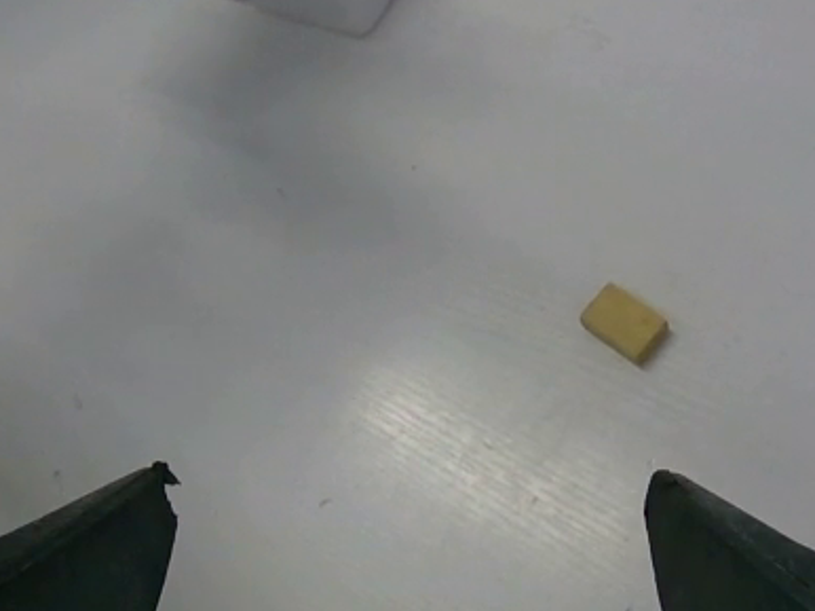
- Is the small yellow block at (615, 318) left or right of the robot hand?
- Right.
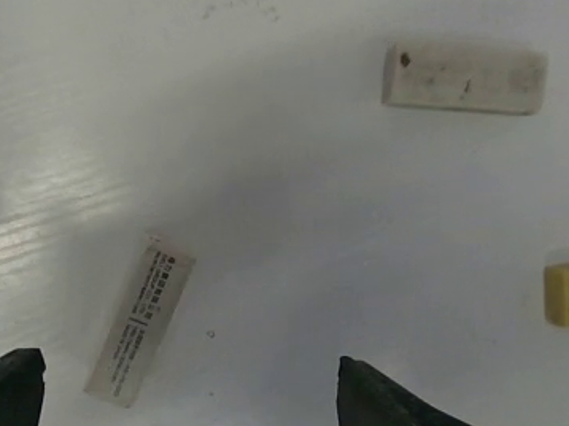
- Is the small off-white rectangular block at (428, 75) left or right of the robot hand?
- Right.
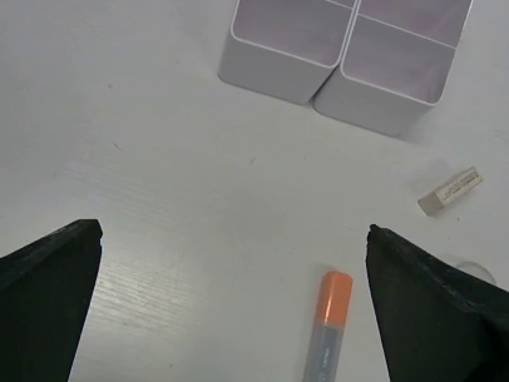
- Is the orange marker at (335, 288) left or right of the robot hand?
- Right.
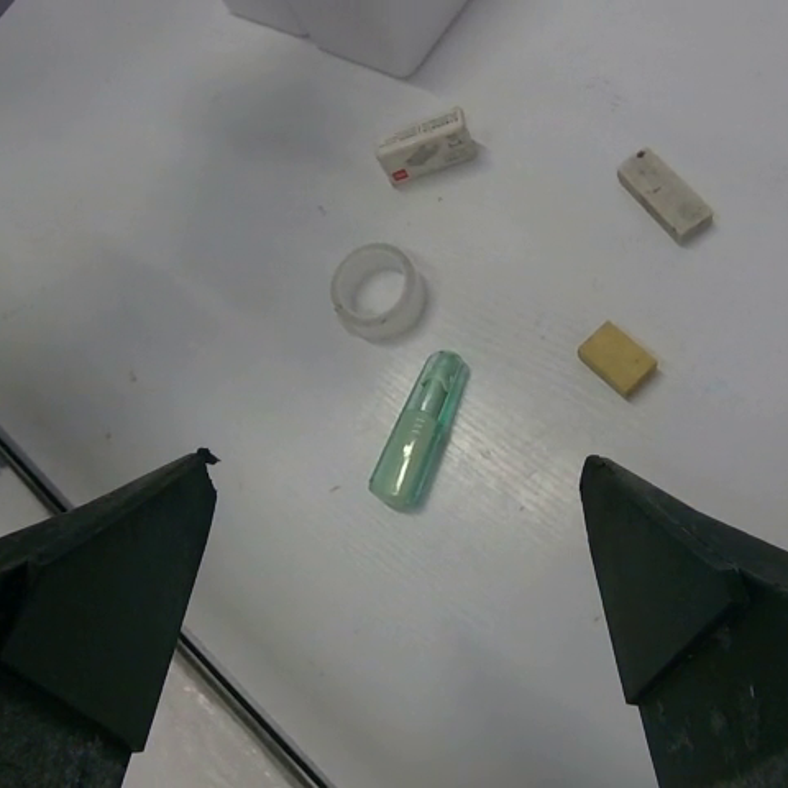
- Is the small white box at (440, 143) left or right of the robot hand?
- Right.
